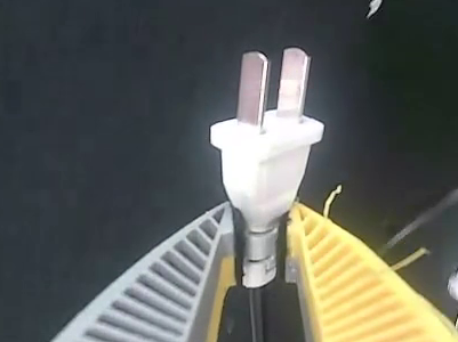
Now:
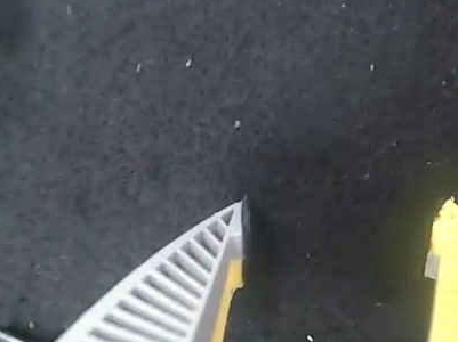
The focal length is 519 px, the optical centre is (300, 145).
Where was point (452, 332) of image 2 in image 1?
on the gripper
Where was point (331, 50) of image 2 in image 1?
out of view
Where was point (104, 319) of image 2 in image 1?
on the gripper
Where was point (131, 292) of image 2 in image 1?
on the gripper
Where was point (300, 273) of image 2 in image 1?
out of view
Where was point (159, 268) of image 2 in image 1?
on the gripper
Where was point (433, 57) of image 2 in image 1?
out of view
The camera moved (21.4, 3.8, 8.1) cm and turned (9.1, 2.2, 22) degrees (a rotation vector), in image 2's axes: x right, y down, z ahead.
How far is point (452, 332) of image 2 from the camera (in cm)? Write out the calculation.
In image 1: it moves with the camera, so can't triangulate
Depth ≈ 8.7 cm
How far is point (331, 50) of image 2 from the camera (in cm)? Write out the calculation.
In image 1: out of view, so can't triangulate
Depth ≈ 12.2 cm
